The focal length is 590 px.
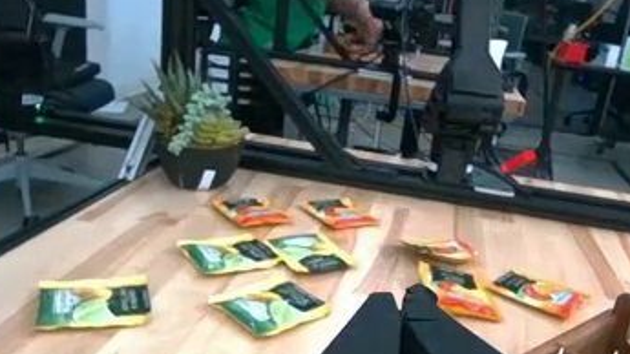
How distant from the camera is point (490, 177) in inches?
31.40

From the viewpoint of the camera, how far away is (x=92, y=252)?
52.0cm

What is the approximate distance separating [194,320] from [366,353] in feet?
1.236

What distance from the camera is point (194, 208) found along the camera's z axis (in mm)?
637

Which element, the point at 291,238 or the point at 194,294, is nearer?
the point at 194,294

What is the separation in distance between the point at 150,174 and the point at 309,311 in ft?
1.162

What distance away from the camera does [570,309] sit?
49.5 centimetres

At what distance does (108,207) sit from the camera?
2.030 ft

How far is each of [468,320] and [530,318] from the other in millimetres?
57

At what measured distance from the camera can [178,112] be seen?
0.677 metres

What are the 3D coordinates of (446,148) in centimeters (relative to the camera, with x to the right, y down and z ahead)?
(16.6, -3.5, 74.4)

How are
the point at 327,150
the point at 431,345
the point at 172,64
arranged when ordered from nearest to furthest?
the point at 431,345 < the point at 172,64 < the point at 327,150

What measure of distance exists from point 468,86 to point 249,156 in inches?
11.62

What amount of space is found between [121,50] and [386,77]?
7.671 ft

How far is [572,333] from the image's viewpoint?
371 millimetres

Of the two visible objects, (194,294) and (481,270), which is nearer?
(194,294)

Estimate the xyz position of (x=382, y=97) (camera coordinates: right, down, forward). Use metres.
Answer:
(0.195, -0.224, 1.711)

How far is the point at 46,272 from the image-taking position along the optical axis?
0.477 m

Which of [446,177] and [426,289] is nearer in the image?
[426,289]

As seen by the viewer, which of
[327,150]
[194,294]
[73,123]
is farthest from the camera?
[73,123]

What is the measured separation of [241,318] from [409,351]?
362 mm

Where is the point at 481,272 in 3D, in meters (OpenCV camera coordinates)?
(0.159, 0.092, 0.556)

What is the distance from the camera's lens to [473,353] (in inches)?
3.02
